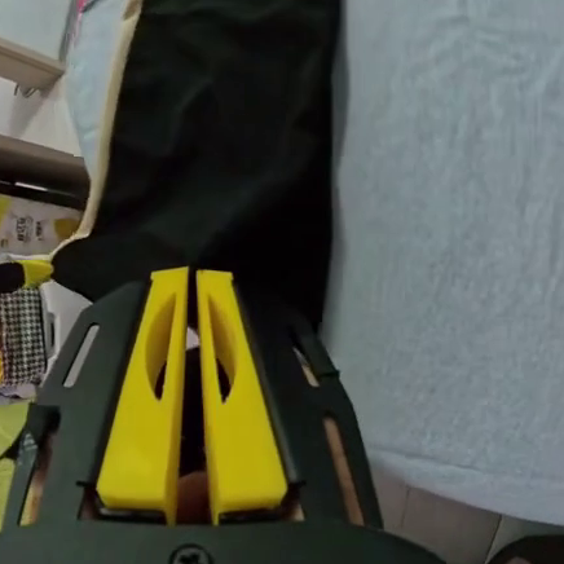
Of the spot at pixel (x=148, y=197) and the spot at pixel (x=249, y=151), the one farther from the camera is the spot at pixel (x=148, y=197).
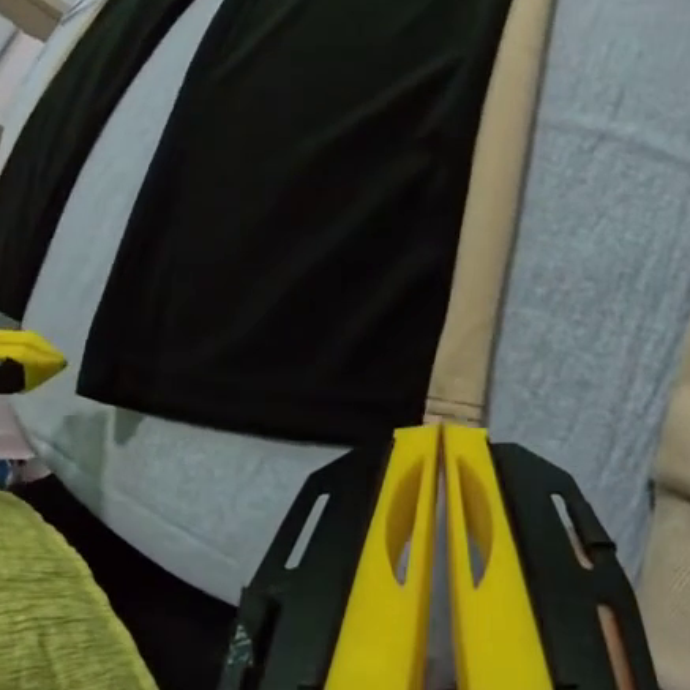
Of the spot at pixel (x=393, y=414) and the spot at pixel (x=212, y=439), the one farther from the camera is the spot at pixel (x=212, y=439).
